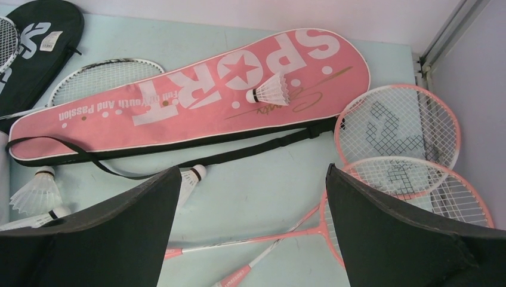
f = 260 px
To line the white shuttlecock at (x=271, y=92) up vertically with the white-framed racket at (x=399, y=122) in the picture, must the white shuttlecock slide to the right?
yes
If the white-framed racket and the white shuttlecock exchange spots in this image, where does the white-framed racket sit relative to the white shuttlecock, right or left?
left
